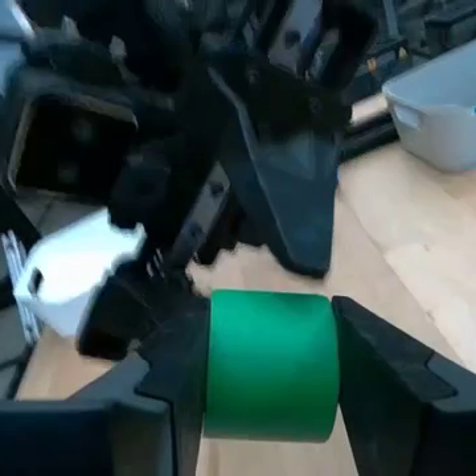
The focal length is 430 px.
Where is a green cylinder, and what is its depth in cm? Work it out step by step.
Pixel: (273, 361)
Edge pixels: (269, 439), (277, 292)
Size in pixels = √((277 − 269)² + (439 − 292)²) = 147 px
Real size ≈ 3.4 cm
Distance from the camera = focal length × real size / size in pixels = 430 × 3.4 / 147 = 9.9 cm
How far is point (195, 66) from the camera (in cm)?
13.3
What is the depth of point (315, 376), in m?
0.093
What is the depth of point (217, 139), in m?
0.134
